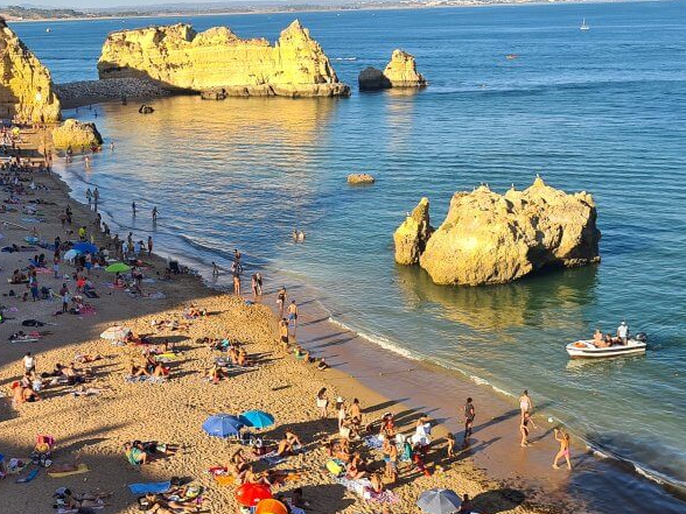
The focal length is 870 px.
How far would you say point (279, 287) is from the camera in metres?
33.5

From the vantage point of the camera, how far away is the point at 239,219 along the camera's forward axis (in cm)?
4444

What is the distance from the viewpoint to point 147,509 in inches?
676

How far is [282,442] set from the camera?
66.7 feet

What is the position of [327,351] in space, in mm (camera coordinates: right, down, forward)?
(-518, 2937, 27191)

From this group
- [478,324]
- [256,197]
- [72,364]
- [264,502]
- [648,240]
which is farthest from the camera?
[256,197]

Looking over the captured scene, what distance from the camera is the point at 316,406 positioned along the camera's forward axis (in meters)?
22.8

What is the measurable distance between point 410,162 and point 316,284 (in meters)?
27.1

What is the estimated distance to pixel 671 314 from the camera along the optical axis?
3000cm

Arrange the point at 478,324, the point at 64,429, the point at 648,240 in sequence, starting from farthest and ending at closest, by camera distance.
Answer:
the point at 648,240, the point at 478,324, the point at 64,429

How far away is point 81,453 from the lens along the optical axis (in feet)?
63.4

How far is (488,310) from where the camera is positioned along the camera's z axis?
101ft

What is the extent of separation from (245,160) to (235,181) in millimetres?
7652

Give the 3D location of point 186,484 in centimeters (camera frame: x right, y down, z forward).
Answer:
(-333, 482, 1829)

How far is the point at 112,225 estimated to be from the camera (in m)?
43.2

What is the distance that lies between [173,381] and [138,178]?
110 feet

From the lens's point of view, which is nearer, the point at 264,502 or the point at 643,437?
the point at 264,502

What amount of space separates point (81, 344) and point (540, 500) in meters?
14.4

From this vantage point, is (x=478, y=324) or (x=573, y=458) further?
(x=478, y=324)

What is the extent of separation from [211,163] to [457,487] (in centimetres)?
4437

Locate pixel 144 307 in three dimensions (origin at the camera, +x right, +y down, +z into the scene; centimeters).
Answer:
(-705, 178, 3028)

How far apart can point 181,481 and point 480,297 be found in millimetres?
16397

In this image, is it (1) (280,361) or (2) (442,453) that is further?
(1) (280,361)
